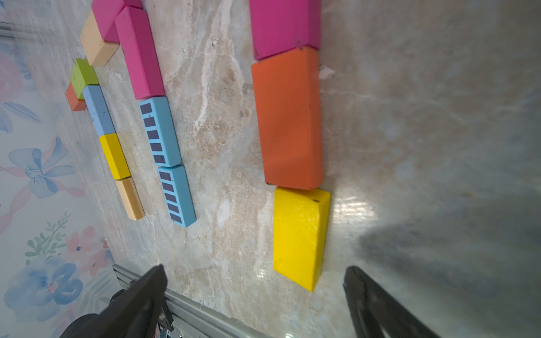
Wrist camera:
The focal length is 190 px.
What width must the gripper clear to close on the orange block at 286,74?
around 3.2 centimetres
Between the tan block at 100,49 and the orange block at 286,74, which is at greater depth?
the tan block
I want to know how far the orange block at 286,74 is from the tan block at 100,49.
around 22.1 centimetres
